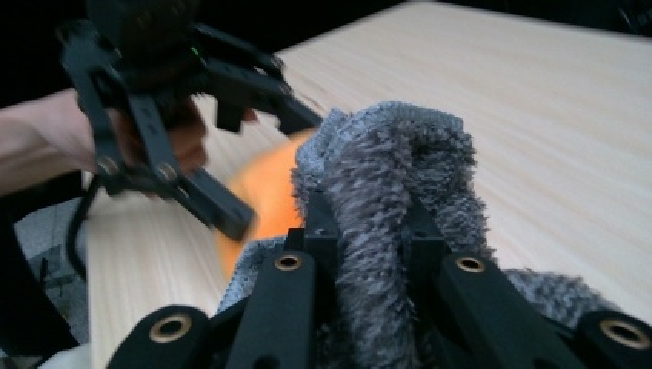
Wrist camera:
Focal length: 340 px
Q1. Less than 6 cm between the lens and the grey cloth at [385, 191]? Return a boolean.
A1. false

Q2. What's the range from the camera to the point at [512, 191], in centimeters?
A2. 24.8 cm

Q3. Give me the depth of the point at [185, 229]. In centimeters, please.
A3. 27.8 cm

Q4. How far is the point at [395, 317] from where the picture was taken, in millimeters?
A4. 69 mm

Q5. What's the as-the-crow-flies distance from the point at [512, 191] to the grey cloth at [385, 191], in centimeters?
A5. 21.1 cm

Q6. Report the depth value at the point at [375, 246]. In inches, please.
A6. 2.9 in

